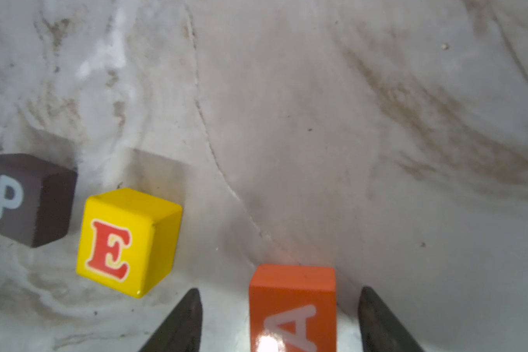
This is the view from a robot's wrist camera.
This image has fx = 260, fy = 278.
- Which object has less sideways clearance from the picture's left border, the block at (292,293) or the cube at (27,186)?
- the cube
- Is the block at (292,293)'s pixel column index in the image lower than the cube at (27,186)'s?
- no
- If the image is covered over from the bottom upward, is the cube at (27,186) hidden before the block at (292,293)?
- no
